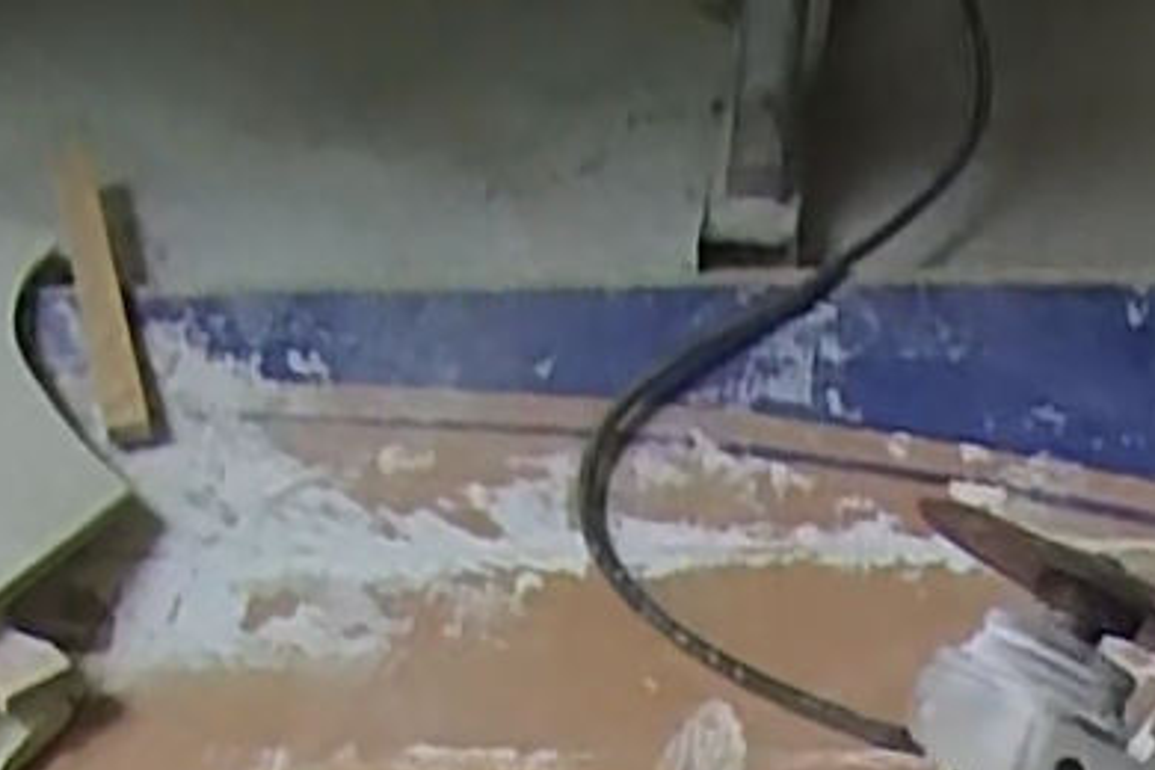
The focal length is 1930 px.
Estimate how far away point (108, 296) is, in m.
0.754
